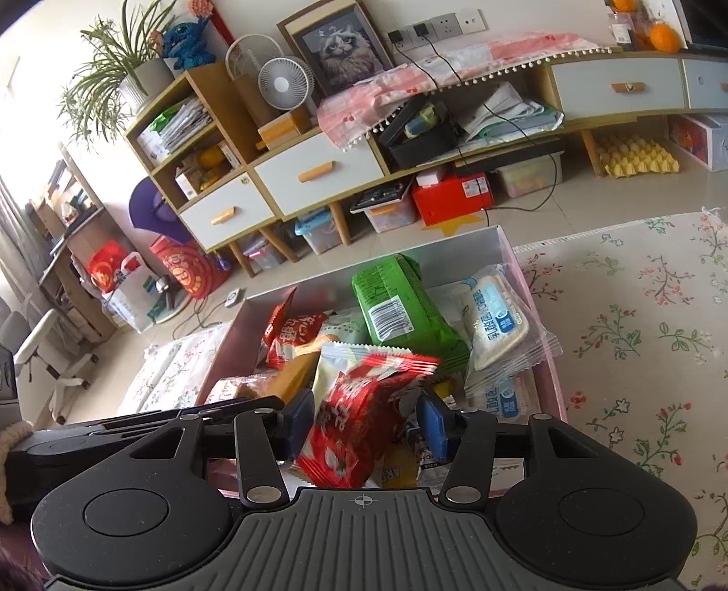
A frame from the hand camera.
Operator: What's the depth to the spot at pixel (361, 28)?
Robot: 31.6 inches
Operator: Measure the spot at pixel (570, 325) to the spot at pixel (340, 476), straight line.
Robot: 7.2 inches
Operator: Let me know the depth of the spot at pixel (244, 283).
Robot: 52.5 inches
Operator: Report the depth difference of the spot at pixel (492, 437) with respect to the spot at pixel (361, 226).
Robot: -42.9 inches
